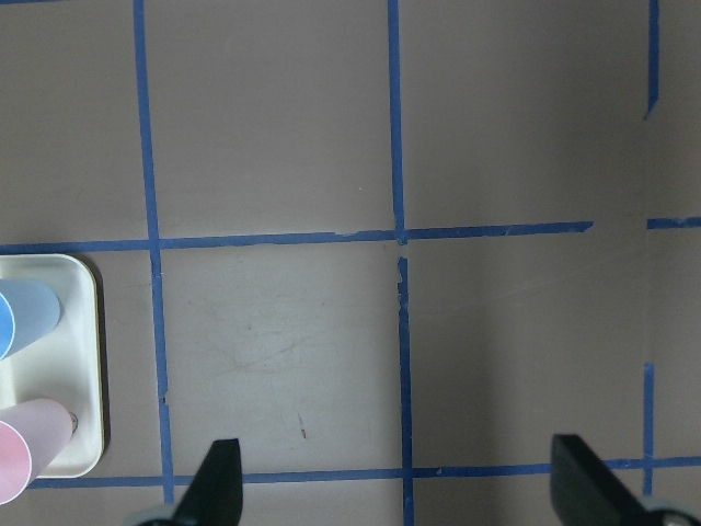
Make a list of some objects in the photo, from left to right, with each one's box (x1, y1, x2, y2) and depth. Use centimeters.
white tray: [0, 254, 104, 478]; 49.9 cm
blue plastic cup: [0, 279, 60, 359]; 44.2 cm
pink plastic cup: [0, 399, 73, 505]; 43.7 cm

